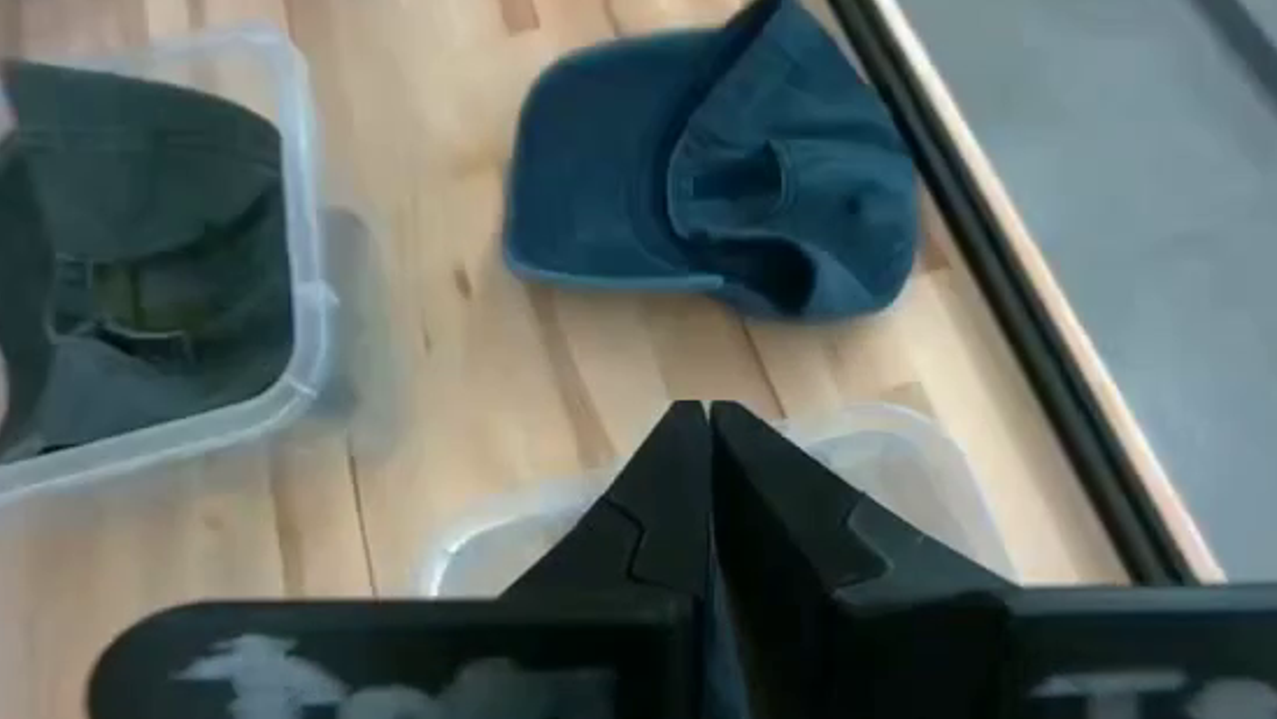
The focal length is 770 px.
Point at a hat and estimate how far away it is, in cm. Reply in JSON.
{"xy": [710, 178], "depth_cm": 45.3}
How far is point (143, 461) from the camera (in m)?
0.28
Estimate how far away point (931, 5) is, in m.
1.54
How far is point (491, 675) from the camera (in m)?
0.04
